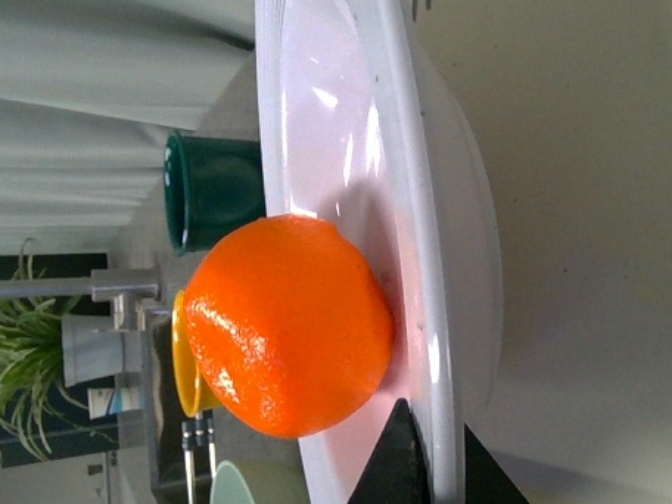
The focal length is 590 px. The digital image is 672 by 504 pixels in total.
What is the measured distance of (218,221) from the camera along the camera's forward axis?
0.337m

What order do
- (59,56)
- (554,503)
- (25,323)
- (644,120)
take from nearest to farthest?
(644,120) < (554,503) < (59,56) < (25,323)

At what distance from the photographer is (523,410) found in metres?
0.164

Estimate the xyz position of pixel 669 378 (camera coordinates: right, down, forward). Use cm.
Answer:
(7.3, 2.8, 12.4)

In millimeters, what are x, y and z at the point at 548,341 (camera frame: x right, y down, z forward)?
(58, 24, 156)

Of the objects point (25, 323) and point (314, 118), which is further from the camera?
point (25, 323)

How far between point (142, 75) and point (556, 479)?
0.411 metres

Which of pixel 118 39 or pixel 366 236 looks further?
pixel 118 39

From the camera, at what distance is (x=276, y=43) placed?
0.658 feet

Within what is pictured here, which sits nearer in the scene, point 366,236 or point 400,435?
point 400,435

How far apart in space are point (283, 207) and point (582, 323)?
0.432 feet

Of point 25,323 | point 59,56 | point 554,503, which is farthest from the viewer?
point 25,323

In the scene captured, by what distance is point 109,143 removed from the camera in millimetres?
630

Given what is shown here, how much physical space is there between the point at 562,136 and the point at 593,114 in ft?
0.035

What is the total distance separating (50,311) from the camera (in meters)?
1.297

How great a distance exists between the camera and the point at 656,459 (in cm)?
12.7

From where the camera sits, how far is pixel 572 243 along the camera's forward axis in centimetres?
14.8

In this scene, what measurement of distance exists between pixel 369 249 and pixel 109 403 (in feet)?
4.329

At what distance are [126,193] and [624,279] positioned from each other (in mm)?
873

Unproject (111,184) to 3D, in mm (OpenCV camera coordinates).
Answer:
(-317, -94, 846)

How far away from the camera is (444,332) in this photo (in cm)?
6.8

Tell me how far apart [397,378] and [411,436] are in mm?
71

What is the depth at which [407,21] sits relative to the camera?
0.069 metres
